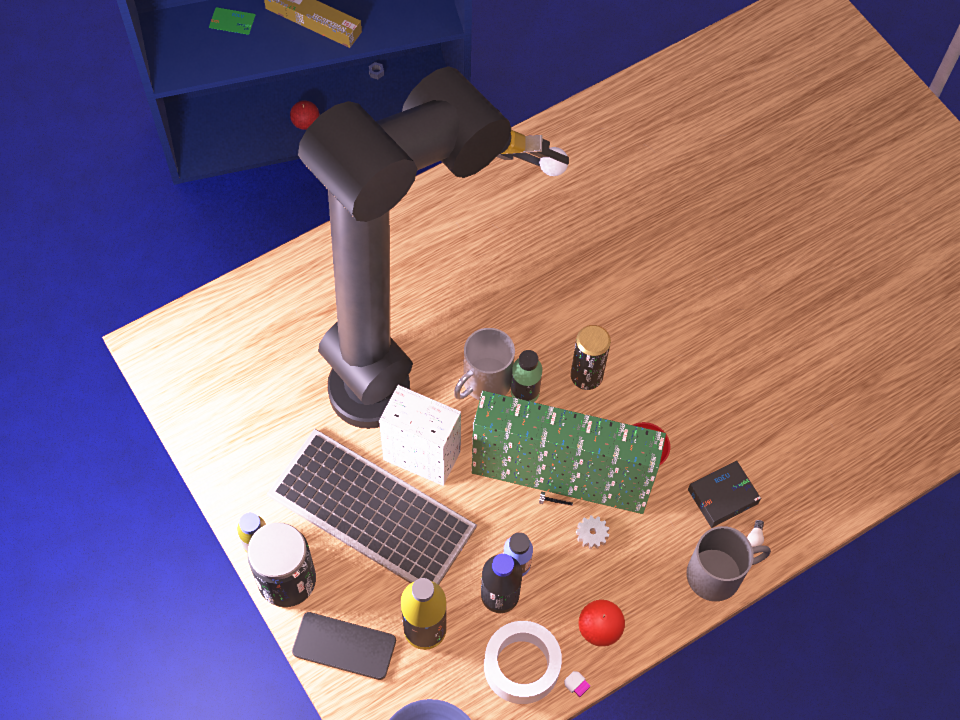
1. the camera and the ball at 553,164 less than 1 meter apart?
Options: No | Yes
No
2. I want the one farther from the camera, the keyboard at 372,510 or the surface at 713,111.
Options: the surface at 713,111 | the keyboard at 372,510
the surface at 713,111
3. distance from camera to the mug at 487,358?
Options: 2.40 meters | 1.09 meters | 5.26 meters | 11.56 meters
2.40 meters
